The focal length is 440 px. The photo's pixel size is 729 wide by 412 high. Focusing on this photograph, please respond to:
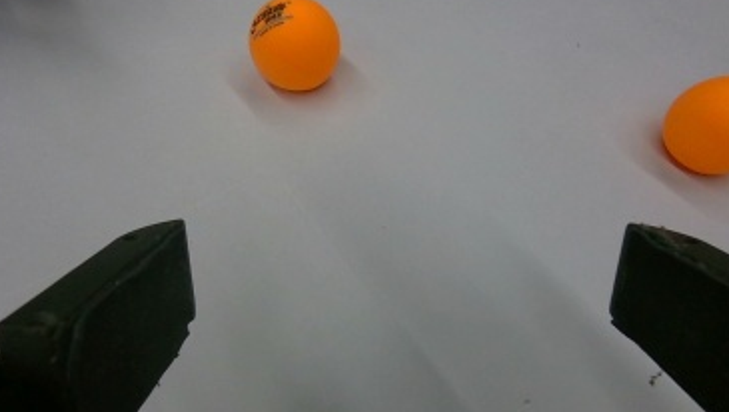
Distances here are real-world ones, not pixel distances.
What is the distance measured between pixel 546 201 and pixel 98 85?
8.02 inches

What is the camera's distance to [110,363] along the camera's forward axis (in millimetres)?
60

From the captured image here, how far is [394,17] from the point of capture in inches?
9.47

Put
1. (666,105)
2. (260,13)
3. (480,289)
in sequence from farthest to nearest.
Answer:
(666,105) → (260,13) → (480,289)

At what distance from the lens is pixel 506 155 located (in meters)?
0.19

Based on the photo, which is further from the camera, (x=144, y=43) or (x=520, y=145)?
(x=144, y=43)

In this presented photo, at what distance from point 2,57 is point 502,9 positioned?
259 mm

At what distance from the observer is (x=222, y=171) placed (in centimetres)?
17.5

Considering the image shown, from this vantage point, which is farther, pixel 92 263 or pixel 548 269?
pixel 548 269

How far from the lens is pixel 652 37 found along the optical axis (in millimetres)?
245

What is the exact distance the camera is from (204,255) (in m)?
0.15

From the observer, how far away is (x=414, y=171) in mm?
181

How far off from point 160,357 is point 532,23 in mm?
252

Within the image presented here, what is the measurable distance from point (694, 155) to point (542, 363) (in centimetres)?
11.3

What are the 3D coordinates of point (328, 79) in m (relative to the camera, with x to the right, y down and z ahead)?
(-0.017, -0.061, 0.209)

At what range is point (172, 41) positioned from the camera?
0.22m

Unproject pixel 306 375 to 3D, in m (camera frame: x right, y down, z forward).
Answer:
(-0.018, 0.052, 0.133)

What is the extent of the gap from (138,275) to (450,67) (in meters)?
0.19

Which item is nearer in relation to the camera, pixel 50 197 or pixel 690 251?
pixel 690 251

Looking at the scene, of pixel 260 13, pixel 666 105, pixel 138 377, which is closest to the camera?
pixel 138 377

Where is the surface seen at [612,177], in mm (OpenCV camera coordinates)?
(106, -12, 185)

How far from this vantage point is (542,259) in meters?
0.16

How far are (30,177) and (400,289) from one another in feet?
0.49
